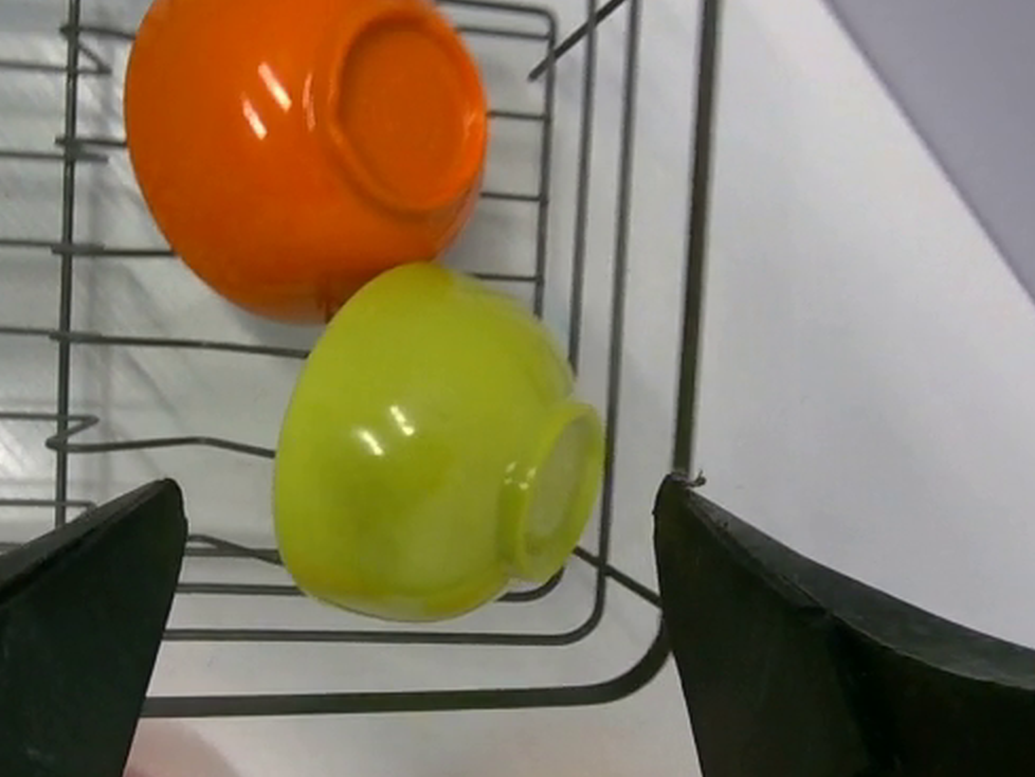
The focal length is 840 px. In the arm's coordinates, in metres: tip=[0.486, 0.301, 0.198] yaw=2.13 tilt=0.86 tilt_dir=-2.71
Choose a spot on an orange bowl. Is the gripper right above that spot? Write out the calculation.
Orange bowl: pixel (307, 119)
Where the gripper would land: (388, 467)
Gap right in the image ≈ -0.021 m
Gap up in the image ≈ 0.090 m
Image right, in the arm's axes = (cos(yaw), sin(yaw)) = (cos(2.13), sin(2.13)) = (-0.531, 0.848)
Image up, in the arm's axes = (-sin(yaw), cos(yaw)) = (-0.848, -0.531)
Move = gap right × image right + gap up × image up = -0.021 × (-0.531, 0.848) + 0.090 × (-0.848, -0.531) = (-0.065, -0.066) m
Target = tip + move = (0.486, 0.301) + (-0.065, -0.066) = (0.421, 0.235) m
Distance to move = √((-0.065)² + (-0.066)²) = 0.093 m
Lined up (within 0.02 m)? 0.093 ≥ 0.02, so no
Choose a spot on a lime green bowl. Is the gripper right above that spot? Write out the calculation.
Lime green bowl: pixel (439, 477)
Where the gripper would land: (388, 467)
Gap right in the image ≈ 0.013 m
Gap up in the image ≈ -0.004 m
Image right, in the arm's axes = (cos(yaw), sin(yaw)) = (cos(2.13), sin(2.13)) = (-0.531, 0.848)
Image up, in the arm's axes = (-sin(yaw), cos(yaw)) = (-0.848, -0.531)
Move = gap right × image right + gap up × image up = 0.013 × (-0.531, 0.848) + (-0.004) × (-0.848, -0.531) = (-0.004, 0.013) m
Target = tip + move = (0.486, 0.301) + (-0.004, 0.013) = (0.482, 0.314) m
Distance to move = √((-0.004)² + 0.013²) = 0.014 m
Lined up (within 0.02 m)? 0.014 < 0.02, so yes
